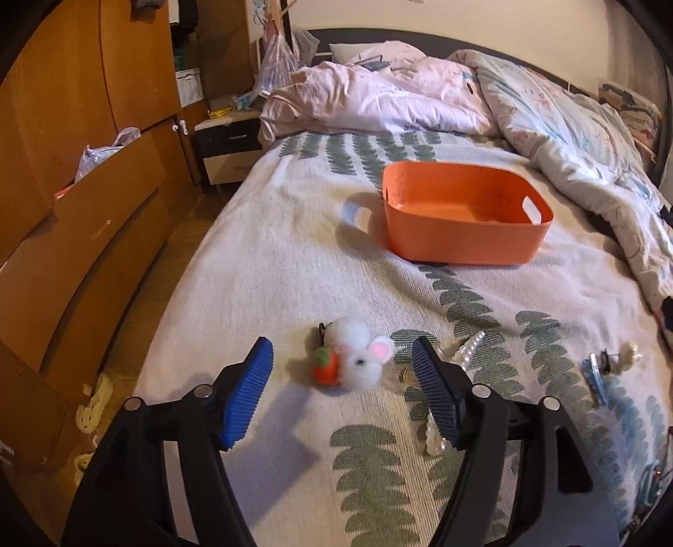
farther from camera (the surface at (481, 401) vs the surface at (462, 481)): surface at (481, 401)
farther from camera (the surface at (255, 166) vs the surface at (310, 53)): surface at (310, 53)
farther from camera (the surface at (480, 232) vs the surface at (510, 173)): surface at (510, 173)
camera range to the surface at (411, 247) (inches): 10
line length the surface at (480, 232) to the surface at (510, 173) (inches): 6
